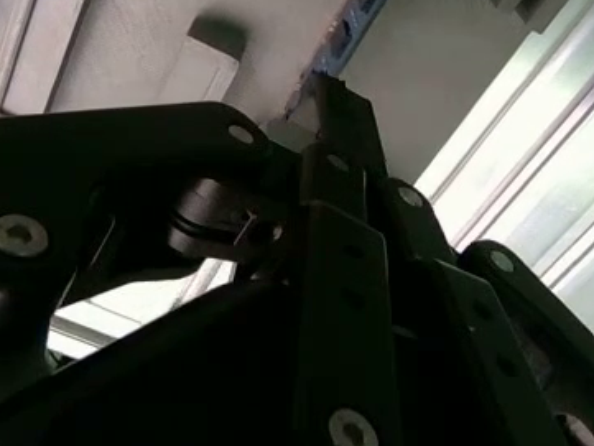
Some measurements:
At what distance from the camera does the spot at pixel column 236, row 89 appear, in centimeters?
20.6 cm.
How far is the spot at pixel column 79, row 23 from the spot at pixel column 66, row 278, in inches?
5.5 in.
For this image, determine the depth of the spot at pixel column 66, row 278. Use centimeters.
7.3 cm.
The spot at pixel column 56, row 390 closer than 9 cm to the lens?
Yes.
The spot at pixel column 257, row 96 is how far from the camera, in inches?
8.1 in.
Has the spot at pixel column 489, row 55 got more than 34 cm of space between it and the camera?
No.
